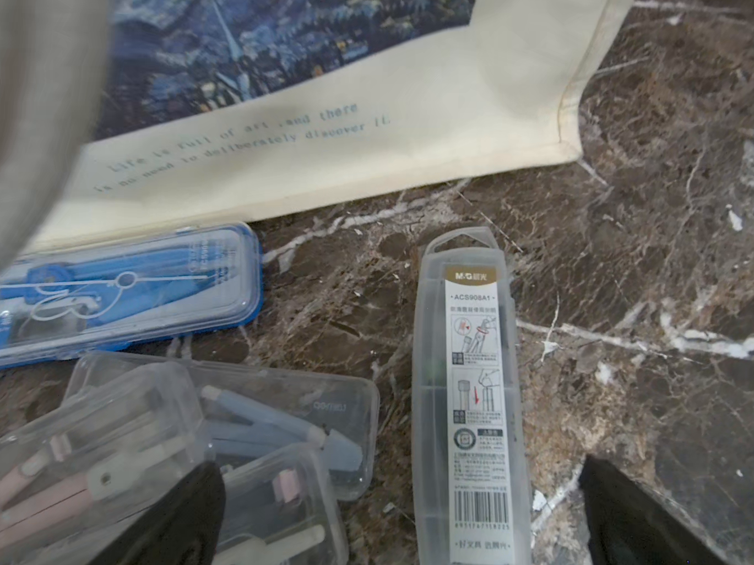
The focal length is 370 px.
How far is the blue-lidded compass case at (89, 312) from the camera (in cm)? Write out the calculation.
Actual size ~ 4.9 cm
Endpoints: (79, 250), (96, 348)
Apparent size = sqrt((96 - 79)**2 + (348 - 250)**2) = 99 px
Distance = focal length * actual size / apparent size = 370 * 4.9 / 99 = 18.3 cm
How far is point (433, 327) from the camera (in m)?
0.166
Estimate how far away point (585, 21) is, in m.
0.161
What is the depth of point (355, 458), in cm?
15.3
